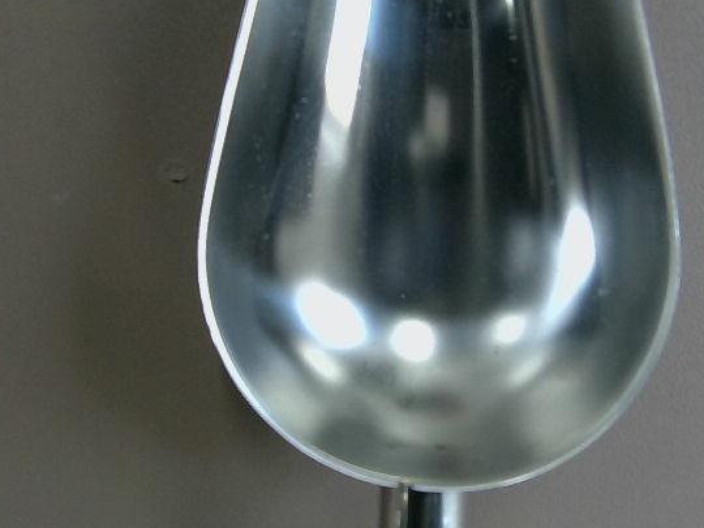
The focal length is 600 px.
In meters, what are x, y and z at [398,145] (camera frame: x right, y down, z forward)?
(0.012, -0.031, 0.158)

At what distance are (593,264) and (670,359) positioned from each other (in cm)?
4.0

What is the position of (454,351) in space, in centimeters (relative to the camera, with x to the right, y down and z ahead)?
(2.6, 2.2, 15.6)

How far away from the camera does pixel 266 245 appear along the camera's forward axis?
6.07 inches

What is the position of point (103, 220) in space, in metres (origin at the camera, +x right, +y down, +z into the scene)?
(-0.069, -0.012, 0.167)

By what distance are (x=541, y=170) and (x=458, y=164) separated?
0.070 feet

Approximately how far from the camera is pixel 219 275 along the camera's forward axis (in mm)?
146

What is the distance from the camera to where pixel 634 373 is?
142mm

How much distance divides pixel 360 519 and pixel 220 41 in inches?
5.49

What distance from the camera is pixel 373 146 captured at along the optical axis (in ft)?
0.517

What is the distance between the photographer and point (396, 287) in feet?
0.519

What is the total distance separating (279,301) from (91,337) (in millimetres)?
59

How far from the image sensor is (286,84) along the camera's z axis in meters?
0.153

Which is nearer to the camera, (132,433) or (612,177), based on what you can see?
(612,177)

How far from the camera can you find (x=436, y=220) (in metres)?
0.159

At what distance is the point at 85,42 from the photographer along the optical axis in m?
0.160

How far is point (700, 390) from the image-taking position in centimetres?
16.8

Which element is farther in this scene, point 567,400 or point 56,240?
point 56,240

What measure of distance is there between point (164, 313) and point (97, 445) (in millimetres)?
45

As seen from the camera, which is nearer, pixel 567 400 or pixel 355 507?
pixel 567 400

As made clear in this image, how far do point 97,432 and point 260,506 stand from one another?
0.052 m
